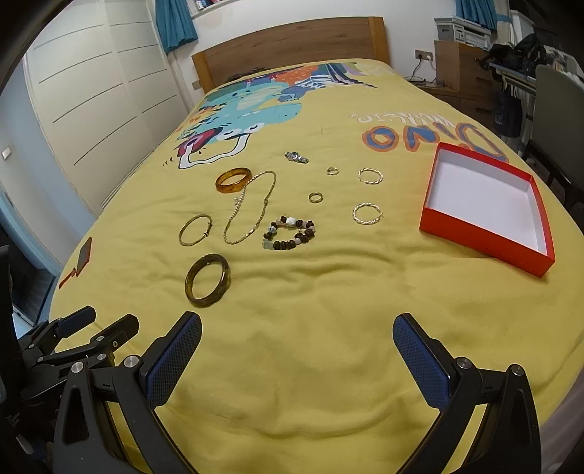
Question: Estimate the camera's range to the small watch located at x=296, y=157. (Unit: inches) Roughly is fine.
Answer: 17 inches

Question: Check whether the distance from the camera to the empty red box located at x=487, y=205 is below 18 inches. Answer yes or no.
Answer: Yes

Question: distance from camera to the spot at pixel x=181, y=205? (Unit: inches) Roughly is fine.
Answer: 16 inches

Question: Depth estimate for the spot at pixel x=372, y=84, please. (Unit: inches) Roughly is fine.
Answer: 33 inches

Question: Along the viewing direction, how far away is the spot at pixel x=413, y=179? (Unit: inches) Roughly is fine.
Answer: 12 inches

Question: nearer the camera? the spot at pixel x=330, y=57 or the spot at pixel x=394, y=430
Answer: The spot at pixel x=394, y=430

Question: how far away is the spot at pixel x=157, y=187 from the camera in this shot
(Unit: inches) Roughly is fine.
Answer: 21 inches

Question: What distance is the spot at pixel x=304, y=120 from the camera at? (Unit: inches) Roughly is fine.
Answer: 22 inches

